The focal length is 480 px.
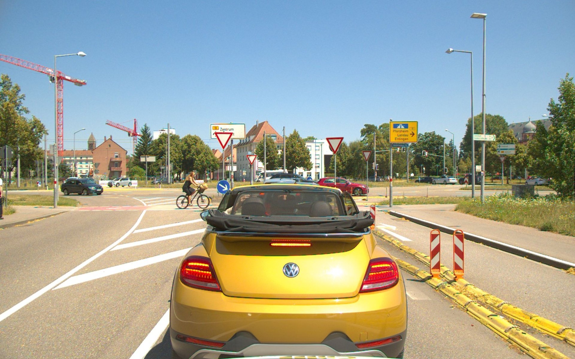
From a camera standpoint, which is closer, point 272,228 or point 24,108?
point 272,228

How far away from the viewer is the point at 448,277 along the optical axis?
295 inches

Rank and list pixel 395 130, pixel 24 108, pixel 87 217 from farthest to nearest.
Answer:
pixel 24 108
pixel 395 130
pixel 87 217

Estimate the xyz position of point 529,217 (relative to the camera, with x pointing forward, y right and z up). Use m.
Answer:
(14.84, 7.28, -1.18)

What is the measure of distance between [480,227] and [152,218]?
11.9 m

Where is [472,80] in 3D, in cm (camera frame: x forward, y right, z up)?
(3295, 1226, 626)

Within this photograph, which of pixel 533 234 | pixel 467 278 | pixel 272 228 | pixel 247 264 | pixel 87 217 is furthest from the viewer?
pixel 87 217

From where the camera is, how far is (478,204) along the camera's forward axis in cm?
1965

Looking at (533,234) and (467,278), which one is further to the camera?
(533,234)

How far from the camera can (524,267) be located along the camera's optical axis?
854 centimetres

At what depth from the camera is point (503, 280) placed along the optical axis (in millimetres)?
7448

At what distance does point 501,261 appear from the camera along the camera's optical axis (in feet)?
30.3

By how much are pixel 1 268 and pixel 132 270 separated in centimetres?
262

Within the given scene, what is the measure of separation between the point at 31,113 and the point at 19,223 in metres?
21.9

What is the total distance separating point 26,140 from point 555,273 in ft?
119

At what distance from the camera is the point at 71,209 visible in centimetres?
2677

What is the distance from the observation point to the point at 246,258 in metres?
3.37

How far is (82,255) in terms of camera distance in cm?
1001

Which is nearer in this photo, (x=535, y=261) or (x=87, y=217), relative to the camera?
(x=535, y=261)

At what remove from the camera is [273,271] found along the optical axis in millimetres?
3258

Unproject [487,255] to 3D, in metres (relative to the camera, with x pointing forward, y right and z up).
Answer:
(9.92, 4.00, -1.55)

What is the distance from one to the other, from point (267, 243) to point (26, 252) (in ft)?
30.6

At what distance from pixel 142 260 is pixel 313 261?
6492mm
